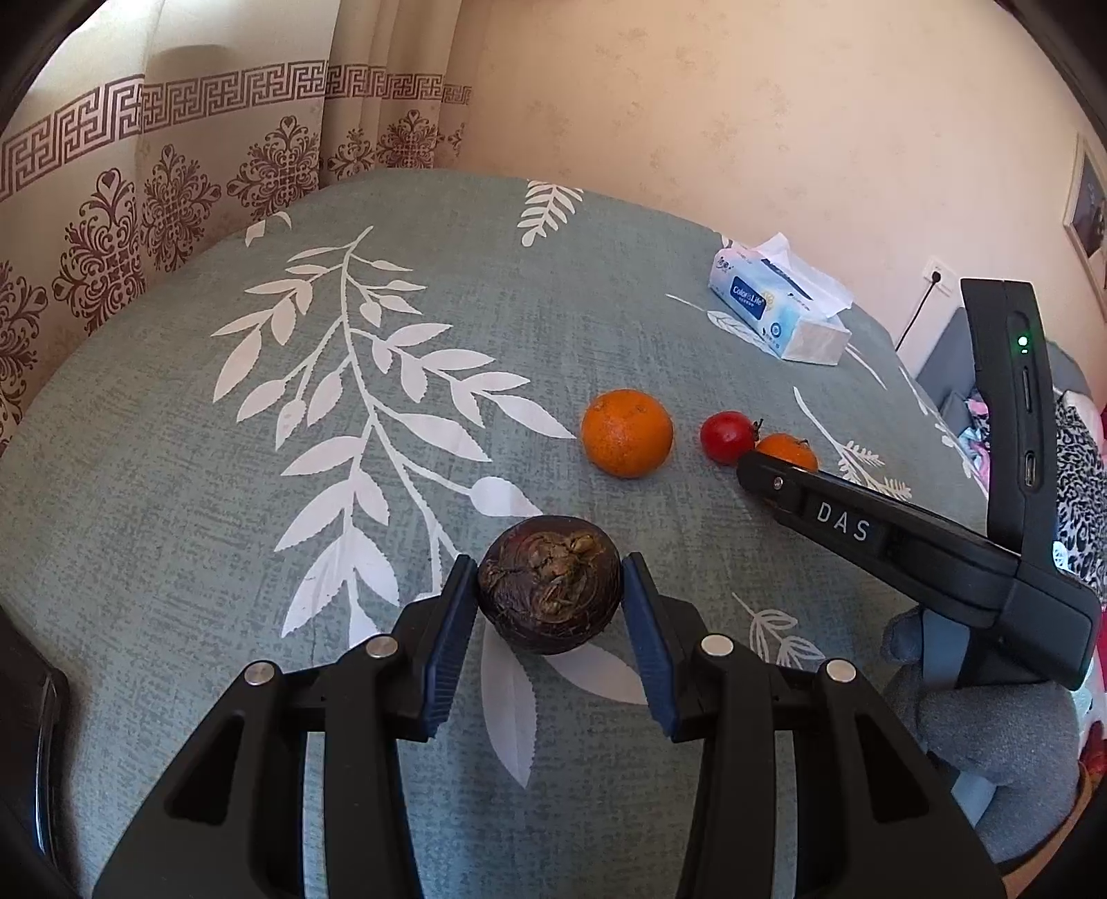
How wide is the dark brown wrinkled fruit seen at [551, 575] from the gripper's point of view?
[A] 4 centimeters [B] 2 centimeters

A

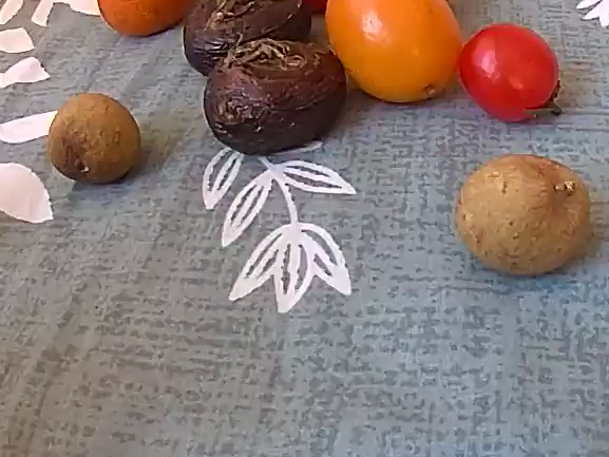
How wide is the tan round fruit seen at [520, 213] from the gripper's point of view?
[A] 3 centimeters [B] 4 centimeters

A

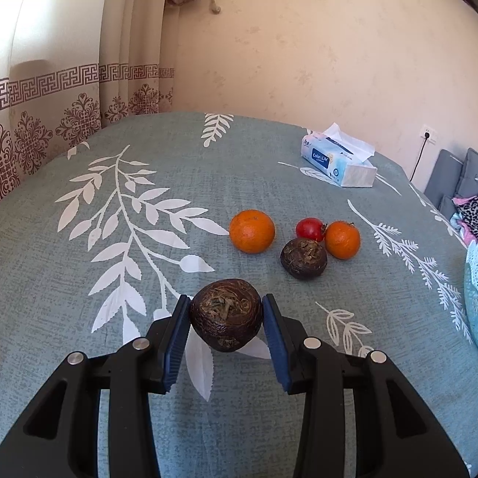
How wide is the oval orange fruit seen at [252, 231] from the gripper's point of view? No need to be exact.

4 centimeters

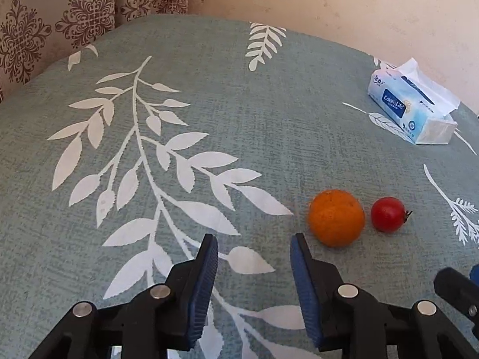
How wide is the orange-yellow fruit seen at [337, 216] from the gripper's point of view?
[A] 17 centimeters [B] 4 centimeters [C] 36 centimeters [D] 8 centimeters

B

